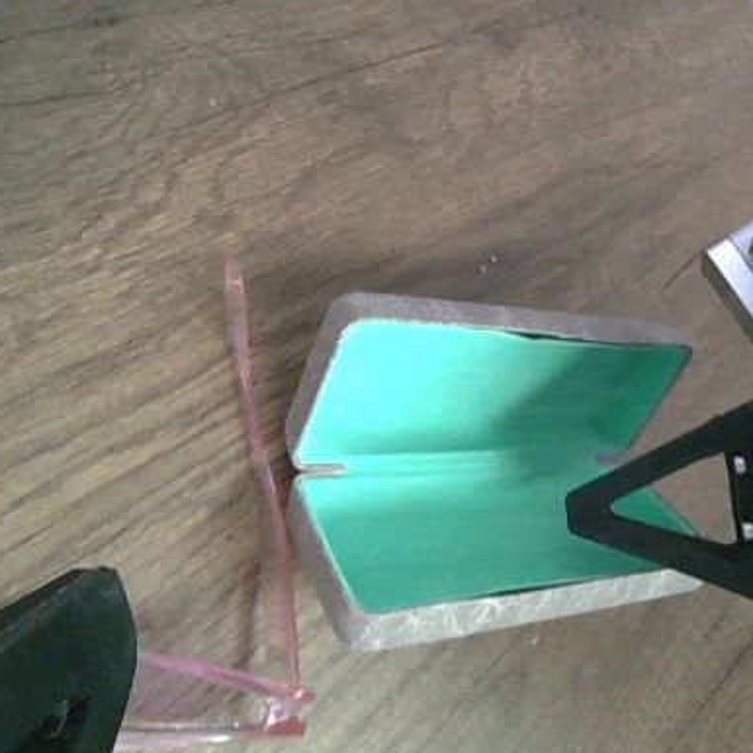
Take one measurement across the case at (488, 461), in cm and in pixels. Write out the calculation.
Physical size ≈ 10.6 cm
Endpoints: (485, 306), (493, 629)
Size in the image = √((493 - 485)² + (629 - 306)²) = 323 px
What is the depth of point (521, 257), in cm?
35.8
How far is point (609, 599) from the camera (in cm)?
27.3
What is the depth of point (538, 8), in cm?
40.7
